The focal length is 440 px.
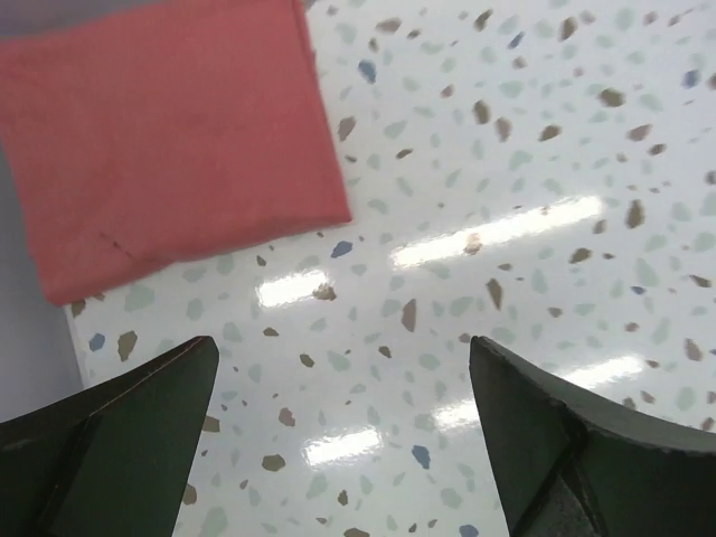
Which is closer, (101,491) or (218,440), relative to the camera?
(101,491)

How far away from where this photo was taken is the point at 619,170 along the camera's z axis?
1.207 feet

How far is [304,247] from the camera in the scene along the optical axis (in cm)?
36.6

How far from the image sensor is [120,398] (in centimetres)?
8.9

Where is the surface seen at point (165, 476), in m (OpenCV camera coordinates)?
(-0.050, 0.051, 0.109)

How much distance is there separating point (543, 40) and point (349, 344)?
308 mm

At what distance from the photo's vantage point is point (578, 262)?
365 mm

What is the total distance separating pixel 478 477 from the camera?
360 millimetres

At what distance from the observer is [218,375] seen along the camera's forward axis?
0.363 m

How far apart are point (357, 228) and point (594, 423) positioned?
301 millimetres

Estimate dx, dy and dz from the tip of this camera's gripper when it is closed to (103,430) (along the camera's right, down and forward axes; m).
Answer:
(-0.042, 0.006, -0.065)

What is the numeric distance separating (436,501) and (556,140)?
32.0 cm

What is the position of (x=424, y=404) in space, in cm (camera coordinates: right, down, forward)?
(4.9, 11.0, 36.2)

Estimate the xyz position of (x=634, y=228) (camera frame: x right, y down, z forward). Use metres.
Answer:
(0.229, -0.037, 0.366)

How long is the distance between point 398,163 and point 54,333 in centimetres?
32.1

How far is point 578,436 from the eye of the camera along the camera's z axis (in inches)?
2.96

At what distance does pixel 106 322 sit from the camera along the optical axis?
1.196 feet

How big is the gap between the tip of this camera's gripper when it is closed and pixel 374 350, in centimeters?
21.9

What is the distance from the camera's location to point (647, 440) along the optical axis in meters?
0.064

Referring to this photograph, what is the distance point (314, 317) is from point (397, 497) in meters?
0.164

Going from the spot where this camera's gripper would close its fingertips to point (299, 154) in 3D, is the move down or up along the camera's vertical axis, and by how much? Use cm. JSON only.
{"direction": "up", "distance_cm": 12.2}

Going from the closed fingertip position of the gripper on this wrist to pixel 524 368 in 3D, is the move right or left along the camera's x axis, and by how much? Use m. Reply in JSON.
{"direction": "right", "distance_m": 0.048}

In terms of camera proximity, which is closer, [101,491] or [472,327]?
[101,491]

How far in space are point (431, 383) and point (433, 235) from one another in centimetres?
12.3

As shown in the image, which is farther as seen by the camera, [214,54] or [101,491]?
[214,54]
